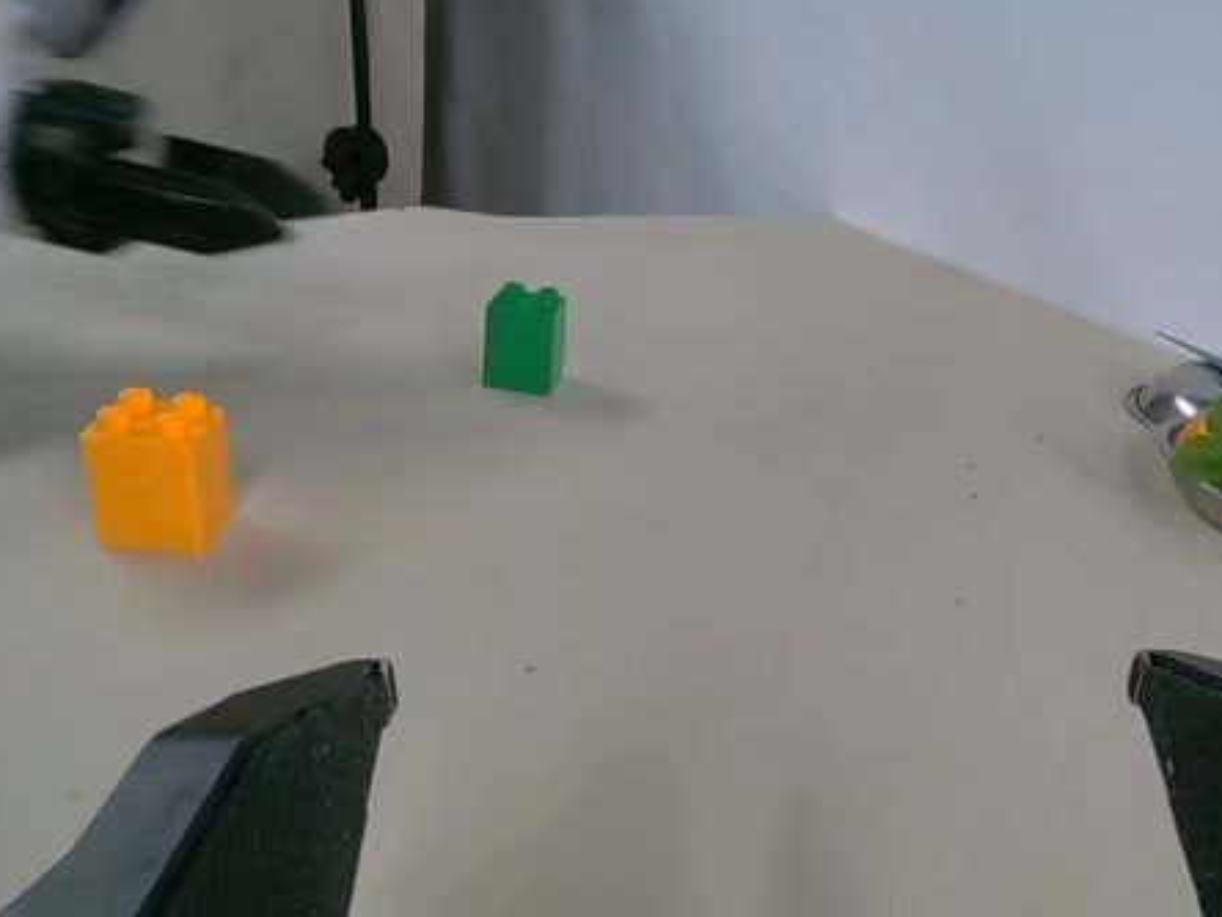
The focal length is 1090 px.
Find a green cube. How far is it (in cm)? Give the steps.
Position in the image: (524, 320)
Opposite edges: (520, 391), (528, 289)
Size in the image = √((528 − 520)² + (391 − 289)²) = 102 px
Physical size ≈ 4.4 cm
Depth = focal length × physical size / size in the image = 1090 × 4.4 / 102 = 47.0 cm
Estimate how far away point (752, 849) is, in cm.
25.7
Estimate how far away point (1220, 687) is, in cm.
9.1
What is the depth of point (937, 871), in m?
0.257
